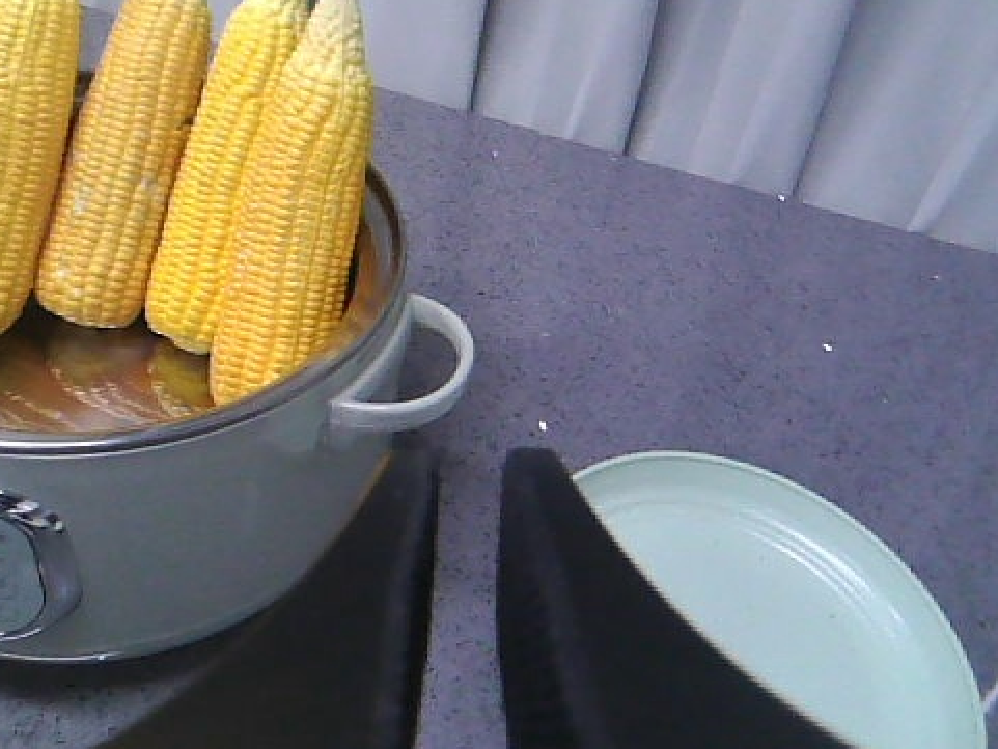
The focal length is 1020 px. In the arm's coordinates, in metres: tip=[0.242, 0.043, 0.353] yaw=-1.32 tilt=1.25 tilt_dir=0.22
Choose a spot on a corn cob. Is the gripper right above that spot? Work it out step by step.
Corn cob: at (137, 106)
Spot straight below the gripper: (473, 525)
Error right in the picture ≈ -0.127 m
Error up in the picture ≈ 0.309 m
Picture right, in the arm's axes = (cos(yaw), sin(yaw)) = (cos(-1.32), sin(-1.32)) = (0.248, -0.969)
Picture up, in the arm's axes = (-sin(yaw), cos(yaw)) = (0.969, 0.248)
Move = error right × picture right + error up × picture up = -0.127 × (0.248, -0.969) + 0.309 × (0.969, 0.248) = (0.268, 0.200) m
Goal = tip + move = (0.242, 0.043) + (0.268, 0.200) = (0.510, 0.243) m
Length of the move = √(0.268² + 0.200²) = 0.334 m
Lined up (within 0.02 m)? 0.334 ≥ 0.02, so no
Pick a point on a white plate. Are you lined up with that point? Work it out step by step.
White plate: at (760, 563)
Spot straight below the gripper: (473, 525)
Error right in the picture ≈ 0.165 m
Error up in the picture ≈ 0.202 m (measured parallel to the ground, though from here the point appears below the landing spot)
Picture right, in the arm's axes = (cos(yaw), sin(yaw)) = (cos(-1.32), sin(-1.32)) = (0.248, -0.969)
Picture up, in the arm's axes = (-sin(yaw), cos(yaw)) = (0.969, 0.248)
Move = error right × picture right + error up × picture up = 0.165 × (0.248, -0.969) + 0.202 × (0.969, 0.248) = (0.237, -0.110) m
Goal = tip + move = (0.242, 0.043) + (0.237, -0.110) = (0.479, -0.067) m
Length of the move = √(0.237² + (-0.110)²) = 0.261 m
Lined up (within 0.02 m)? 0.261 ≥ 0.02, so no
